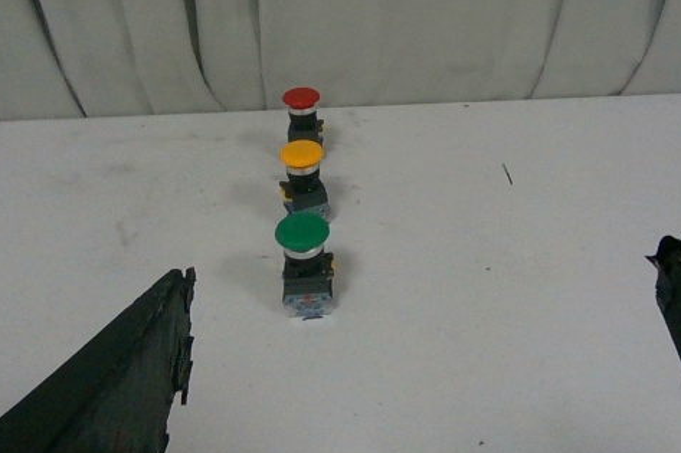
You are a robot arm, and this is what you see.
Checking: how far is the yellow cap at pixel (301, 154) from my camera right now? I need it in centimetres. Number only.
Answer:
48.8
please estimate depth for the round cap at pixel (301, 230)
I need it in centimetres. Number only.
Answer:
40.2
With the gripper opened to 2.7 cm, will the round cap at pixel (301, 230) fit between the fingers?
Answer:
No.
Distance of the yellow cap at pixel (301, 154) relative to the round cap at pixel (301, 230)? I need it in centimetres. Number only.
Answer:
10.1
